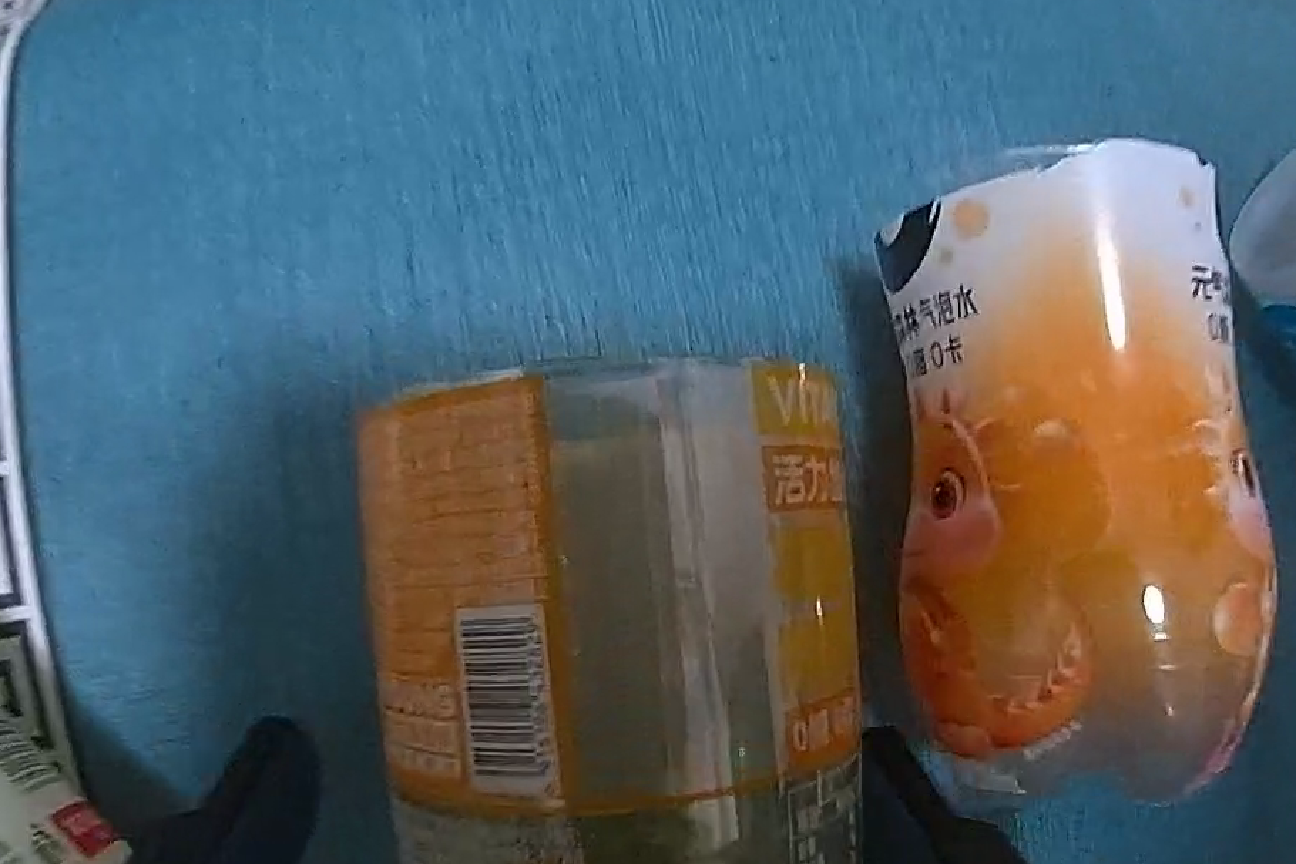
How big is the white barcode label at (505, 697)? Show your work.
Real size ≈ 1.8 cm
Edges: (498, 607), (514, 794)
Apparent size = sqrt((514 - 498)^2 + (794 - 607)^2) = 188 px
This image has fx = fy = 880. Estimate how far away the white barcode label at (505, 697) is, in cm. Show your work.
Depth = focal length * real size / apparent size = 880 * 1.8 / 188 = 8.4 cm
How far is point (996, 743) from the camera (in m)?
0.10
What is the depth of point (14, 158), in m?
0.13
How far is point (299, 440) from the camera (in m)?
0.13
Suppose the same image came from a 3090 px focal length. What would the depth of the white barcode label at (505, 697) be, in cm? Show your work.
Depth = focal length * real size / apparent size = 3090 * 1.8 / 188 = 29.6 cm
